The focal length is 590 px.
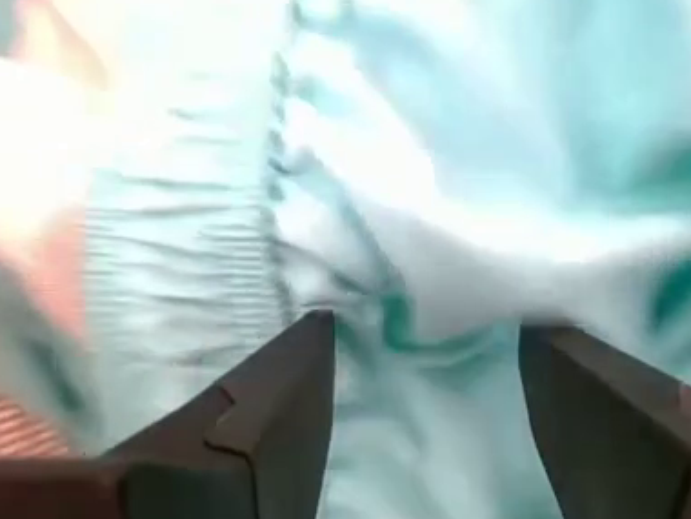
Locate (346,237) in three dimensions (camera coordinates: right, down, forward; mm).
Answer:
(0, -4, 114)

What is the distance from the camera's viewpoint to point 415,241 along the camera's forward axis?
0.109 m

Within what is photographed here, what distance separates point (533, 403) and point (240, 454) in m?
0.057

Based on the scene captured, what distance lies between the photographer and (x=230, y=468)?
5.6 centimetres

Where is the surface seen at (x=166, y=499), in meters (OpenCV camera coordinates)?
(-0.012, 0.016, 0.040)

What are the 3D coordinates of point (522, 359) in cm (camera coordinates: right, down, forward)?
(3.2, 1.8, 10.4)

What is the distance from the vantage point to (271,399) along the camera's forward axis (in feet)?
0.234

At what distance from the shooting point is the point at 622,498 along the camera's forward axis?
2.81 inches

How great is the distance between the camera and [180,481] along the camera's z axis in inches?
1.69

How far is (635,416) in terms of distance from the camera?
0.068m

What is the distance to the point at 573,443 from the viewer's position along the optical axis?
8.4 centimetres

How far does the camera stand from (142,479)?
37mm

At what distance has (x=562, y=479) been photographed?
8.8 cm
